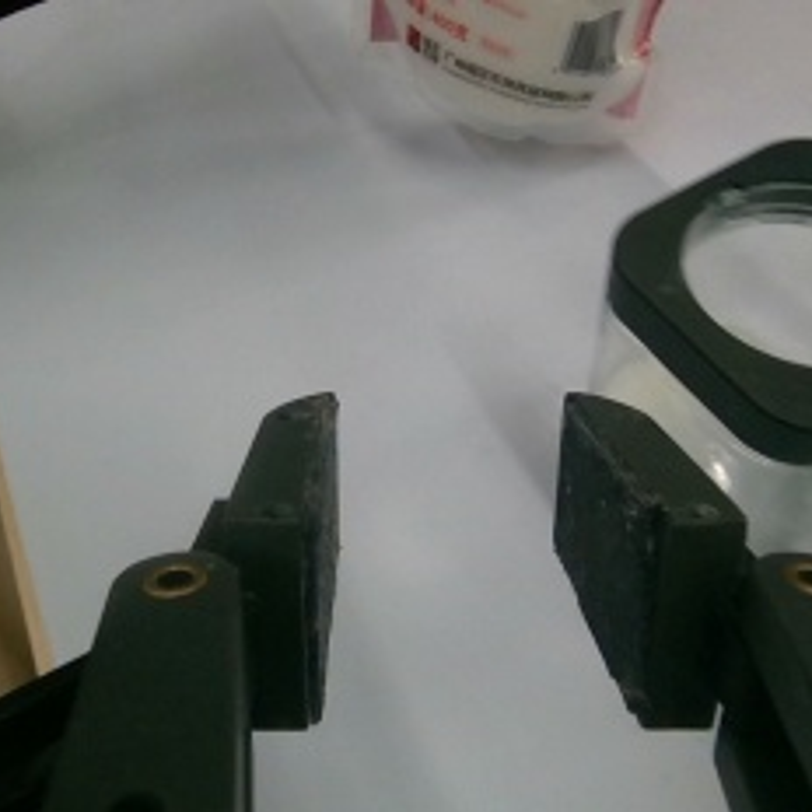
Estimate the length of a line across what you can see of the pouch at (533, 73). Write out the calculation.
Real size ≈ 9.5 cm
Opposite edges: (407, 73), (645, 73)
Apparent size = 645 - 407 = 238 px
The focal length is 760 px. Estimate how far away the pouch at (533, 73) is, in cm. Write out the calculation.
Depth = focal length * real size / apparent size = 760 * 9.5 / 238 = 30.3 cm
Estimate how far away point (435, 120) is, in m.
0.342
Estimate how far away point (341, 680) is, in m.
0.219
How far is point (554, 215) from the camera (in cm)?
30.3
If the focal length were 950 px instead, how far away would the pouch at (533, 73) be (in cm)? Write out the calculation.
Depth = focal length * real size / apparent size = 950 * 9.5 / 238 = 37.9 cm
